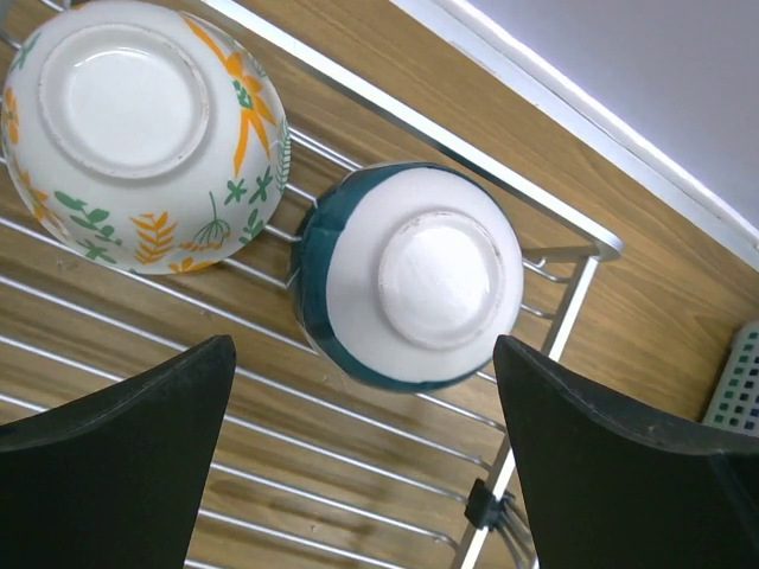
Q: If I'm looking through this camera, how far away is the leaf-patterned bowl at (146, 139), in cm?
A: I'd say 16.5 centimetres.
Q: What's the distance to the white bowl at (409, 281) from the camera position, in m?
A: I'd estimate 0.186 metres.
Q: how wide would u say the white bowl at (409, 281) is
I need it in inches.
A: I'd say 4.1 inches.
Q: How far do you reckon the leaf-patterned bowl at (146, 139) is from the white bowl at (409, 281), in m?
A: Straight line: 0.110 metres.
